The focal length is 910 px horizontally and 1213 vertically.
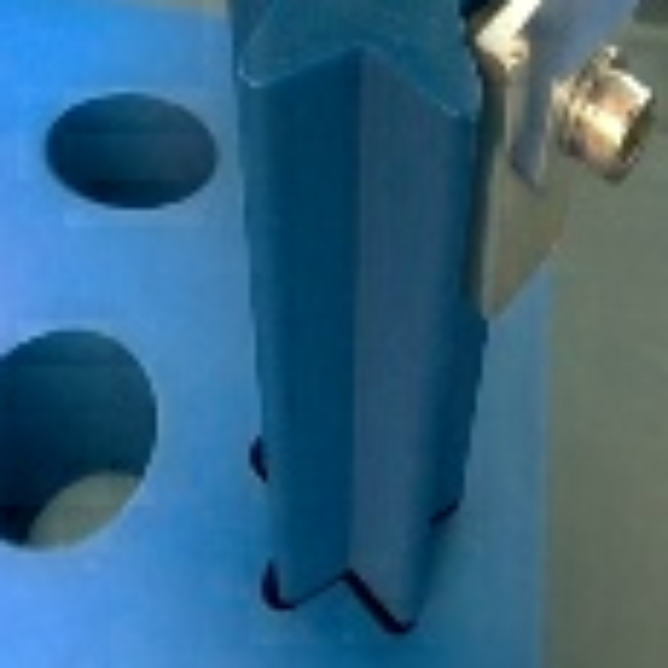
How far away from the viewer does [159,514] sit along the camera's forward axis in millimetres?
194

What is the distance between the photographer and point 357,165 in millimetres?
121

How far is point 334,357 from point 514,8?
50 mm

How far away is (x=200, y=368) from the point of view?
21.1 cm

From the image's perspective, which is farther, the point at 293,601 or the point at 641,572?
the point at 641,572

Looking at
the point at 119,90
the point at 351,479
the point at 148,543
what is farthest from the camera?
the point at 119,90

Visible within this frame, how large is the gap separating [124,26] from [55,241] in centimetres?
6.2

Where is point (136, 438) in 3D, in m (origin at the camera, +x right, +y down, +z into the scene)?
(-0.050, 0.020, 0.231)

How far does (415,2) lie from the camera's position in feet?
0.377

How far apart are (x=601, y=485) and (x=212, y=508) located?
119mm

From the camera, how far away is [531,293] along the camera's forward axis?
22.3 cm

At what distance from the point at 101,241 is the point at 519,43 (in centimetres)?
14.5

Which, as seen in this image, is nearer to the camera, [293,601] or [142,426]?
[293,601]

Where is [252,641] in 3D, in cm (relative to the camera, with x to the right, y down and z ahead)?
(-1.6, 4.6, 18.1)

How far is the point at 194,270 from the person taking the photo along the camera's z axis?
0.736ft

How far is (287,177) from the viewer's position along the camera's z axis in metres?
0.117

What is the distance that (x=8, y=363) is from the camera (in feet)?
0.699

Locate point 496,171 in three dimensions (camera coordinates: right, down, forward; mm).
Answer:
(20, -15, 113)

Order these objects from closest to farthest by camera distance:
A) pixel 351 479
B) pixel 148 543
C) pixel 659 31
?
1. pixel 351 479
2. pixel 148 543
3. pixel 659 31

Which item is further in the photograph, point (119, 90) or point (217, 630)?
point (119, 90)

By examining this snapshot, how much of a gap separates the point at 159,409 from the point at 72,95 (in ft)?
0.271

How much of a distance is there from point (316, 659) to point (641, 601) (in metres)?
0.105

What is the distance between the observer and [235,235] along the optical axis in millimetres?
229
